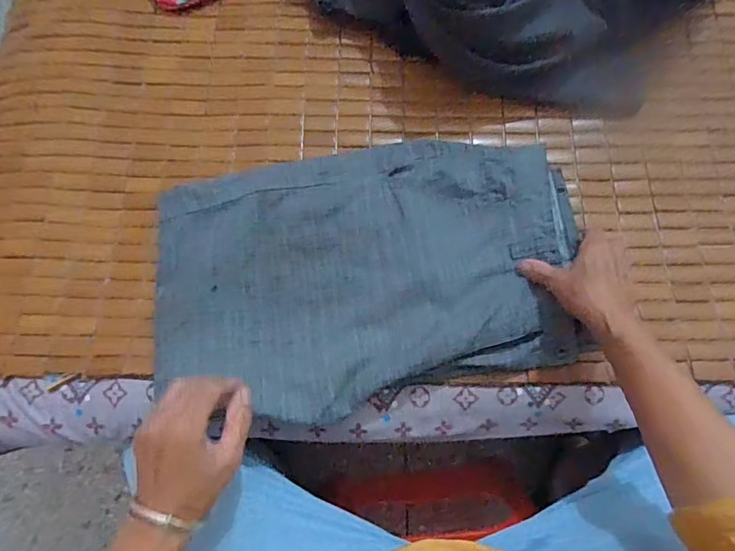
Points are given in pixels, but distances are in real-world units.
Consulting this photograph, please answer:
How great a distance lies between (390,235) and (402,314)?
87mm

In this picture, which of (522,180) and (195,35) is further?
(195,35)

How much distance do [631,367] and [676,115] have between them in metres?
0.363

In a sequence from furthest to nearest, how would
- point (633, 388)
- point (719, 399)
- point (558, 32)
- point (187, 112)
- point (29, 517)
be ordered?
point (29, 517), point (187, 112), point (558, 32), point (719, 399), point (633, 388)

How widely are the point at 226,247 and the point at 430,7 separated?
0.355 metres

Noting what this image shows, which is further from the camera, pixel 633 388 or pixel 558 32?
pixel 558 32

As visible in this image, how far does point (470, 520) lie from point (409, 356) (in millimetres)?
526

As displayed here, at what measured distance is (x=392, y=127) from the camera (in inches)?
24.04

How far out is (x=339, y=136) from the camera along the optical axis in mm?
608

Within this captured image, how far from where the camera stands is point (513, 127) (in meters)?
0.604

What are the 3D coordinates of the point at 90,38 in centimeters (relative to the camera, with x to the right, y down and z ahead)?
(-35.9, -30.7, 64.8)

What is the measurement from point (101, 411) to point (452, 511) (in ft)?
2.020

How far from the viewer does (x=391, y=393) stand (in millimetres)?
509

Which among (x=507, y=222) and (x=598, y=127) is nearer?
(x=507, y=222)

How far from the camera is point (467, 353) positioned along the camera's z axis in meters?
0.480

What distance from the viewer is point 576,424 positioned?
506 millimetres

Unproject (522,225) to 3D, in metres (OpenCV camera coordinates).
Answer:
(0.169, -0.054, 0.532)

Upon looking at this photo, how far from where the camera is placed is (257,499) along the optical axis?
0.476 meters

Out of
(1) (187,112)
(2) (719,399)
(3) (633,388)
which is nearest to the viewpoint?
(3) (633,388)

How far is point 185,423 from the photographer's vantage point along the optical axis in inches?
14.49

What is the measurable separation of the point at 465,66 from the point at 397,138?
0.370ft

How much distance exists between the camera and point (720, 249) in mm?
543

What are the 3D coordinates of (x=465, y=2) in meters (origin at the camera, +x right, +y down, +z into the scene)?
(0.107, -0.299, 0.537)
